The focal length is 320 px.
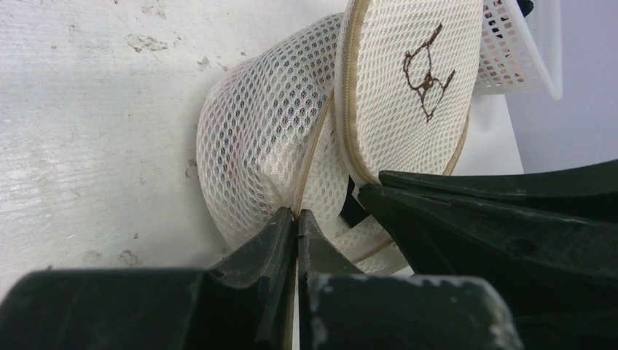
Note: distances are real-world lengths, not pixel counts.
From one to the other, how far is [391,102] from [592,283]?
0.363ft

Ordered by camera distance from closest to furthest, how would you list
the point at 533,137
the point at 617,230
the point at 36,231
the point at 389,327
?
the point at 389,327, the point at 617,230, the point at 36,231, the point at 533,137

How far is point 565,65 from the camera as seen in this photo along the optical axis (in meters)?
0.579

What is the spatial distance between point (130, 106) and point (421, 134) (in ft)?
0.568

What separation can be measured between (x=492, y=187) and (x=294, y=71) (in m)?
0.101

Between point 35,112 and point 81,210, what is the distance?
50 mm

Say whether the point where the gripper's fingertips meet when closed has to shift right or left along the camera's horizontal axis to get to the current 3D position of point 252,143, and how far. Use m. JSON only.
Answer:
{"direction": "left", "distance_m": 0.020}

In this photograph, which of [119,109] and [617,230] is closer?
[617,230]

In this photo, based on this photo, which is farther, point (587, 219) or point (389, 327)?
point (587, 219)

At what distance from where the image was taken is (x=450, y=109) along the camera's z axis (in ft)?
0.704

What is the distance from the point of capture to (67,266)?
0.477 feet

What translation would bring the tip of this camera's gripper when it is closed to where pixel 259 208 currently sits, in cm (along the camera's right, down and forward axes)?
(-1.8, -0.3, 0.1)

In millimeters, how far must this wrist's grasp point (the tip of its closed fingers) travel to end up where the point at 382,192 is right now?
43

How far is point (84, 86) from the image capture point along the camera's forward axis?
6.33 inches

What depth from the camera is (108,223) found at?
6.24 inches

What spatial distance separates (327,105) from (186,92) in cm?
10.3

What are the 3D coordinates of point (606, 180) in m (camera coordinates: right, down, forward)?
(0.105, 0.001, 0.109)

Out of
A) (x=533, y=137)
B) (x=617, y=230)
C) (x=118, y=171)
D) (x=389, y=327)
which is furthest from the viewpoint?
(x=533, y=137)

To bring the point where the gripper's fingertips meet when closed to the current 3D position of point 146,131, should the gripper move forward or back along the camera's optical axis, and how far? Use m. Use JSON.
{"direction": "forward", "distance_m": 0.027}

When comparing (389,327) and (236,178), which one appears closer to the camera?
(389,327)

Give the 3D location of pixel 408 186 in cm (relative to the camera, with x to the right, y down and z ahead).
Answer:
(5.1, 0.4, 15.8)

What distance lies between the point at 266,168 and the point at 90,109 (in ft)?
0.331

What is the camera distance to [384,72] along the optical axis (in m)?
0.153

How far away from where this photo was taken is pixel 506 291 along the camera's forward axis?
0.376ft

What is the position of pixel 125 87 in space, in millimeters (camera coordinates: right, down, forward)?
(-101, -51, 173)

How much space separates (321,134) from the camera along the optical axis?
0.456 feet

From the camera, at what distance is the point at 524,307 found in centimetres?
11.1
